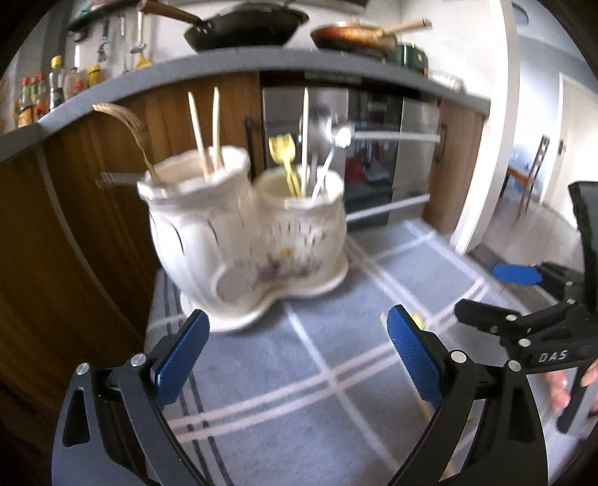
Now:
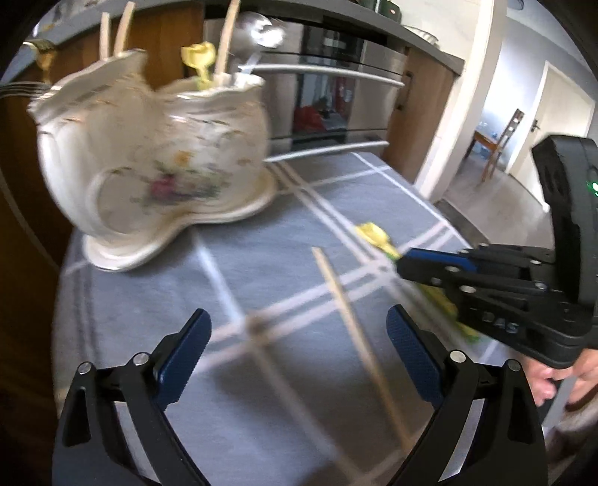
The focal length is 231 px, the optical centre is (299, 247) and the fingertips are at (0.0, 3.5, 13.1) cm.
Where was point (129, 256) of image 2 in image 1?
[233, 321]
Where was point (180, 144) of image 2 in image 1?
[286, 240]
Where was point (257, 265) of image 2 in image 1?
[337, 329]
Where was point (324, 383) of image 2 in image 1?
[388, 414]
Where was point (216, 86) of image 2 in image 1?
[307, 188]
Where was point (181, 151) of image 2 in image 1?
[287, 245]
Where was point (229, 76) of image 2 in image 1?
[311, 172]
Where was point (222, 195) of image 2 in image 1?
[311, 276]
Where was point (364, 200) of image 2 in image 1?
[416, 269]
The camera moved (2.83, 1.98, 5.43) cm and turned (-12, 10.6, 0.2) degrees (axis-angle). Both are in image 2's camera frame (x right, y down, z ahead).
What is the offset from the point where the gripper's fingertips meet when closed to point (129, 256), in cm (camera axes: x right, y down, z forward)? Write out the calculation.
Same point in image 1: (233, 321)
Lens distortion: too large to triangulate
Depth by eye ≈ 13.5 cm
Right of the camera ≈ -12.4 cm
Down from the camera ≈ 0.7 cm
Offset = (right, down, depth) - fingertips = (-12.4, 0.7, 13.5) - (0.0, 3.5, 13.1) = (-12.4, -2.8, 0.4) cm
Between the fingers? no
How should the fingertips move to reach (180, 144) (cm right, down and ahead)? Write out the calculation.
Same point in image 1: (286, 240)
Lens distortion: too large to triangulate
Depth by eye ≈ 11.5 cm
Right of the camera ≈ -7.1 cm
Down from the camera ≈ -6.2 cm
Offset = (right, down, depth) - fingertips = (-7.1, -6.2, 11.5) - (0.0, 3.5, 13.1) = (-7.1, -9.7, -1.6) cm
Between the fingers? no
